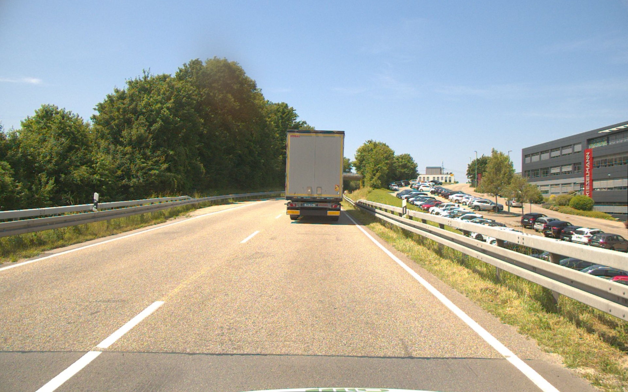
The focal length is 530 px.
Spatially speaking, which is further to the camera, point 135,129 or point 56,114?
point 135,129

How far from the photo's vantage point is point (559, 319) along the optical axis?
6.38 metres

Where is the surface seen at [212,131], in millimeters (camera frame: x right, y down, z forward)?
(-11791, -6465, 58451)

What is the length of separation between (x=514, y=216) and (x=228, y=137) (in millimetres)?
40413

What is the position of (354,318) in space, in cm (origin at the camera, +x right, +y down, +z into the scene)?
(43, 148, 649)

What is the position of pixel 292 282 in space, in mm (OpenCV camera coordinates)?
(-463, 1473, 9110)

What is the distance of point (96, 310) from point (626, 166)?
83.5 meters

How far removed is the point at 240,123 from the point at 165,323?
60.8 m

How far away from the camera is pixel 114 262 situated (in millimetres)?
11338

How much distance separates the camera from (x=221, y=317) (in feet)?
21.4

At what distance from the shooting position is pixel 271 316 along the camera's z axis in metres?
6.60

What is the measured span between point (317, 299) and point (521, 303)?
9.41 feet

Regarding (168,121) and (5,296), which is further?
(168,121)

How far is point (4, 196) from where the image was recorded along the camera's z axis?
27.2 m

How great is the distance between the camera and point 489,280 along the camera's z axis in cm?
898

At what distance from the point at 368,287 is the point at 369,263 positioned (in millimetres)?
2992

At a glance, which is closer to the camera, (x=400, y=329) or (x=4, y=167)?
(x=400, y=329)

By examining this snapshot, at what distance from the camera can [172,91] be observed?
4901 centimetres

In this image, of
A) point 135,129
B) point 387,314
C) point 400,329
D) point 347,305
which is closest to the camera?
point 400,329

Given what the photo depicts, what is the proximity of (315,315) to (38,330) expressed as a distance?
316cm

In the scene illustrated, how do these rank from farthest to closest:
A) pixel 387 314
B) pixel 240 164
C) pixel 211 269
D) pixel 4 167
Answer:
pixel 240 164 > pixel 4 167 > pixel 211 269 > pixel 387 314

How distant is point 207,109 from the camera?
189 ft

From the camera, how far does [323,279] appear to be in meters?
9.28
